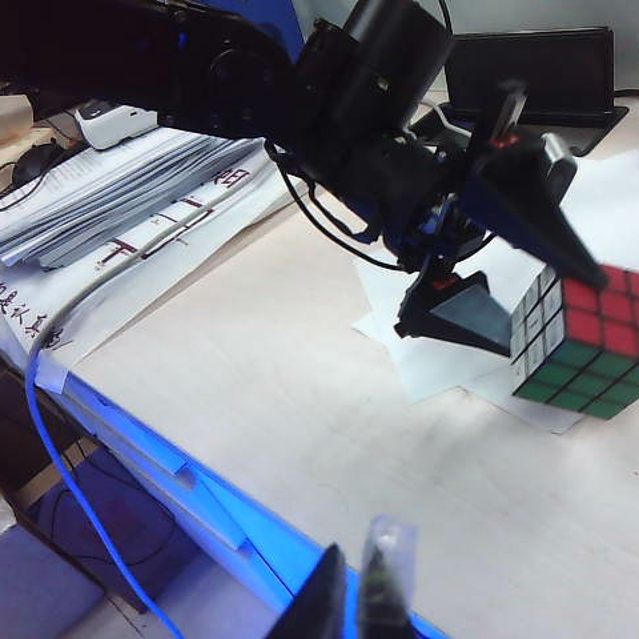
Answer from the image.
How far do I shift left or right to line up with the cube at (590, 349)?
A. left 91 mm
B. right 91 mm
B.
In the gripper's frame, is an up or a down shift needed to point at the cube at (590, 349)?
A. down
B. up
A.
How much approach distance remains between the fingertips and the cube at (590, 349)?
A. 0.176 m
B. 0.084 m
A.
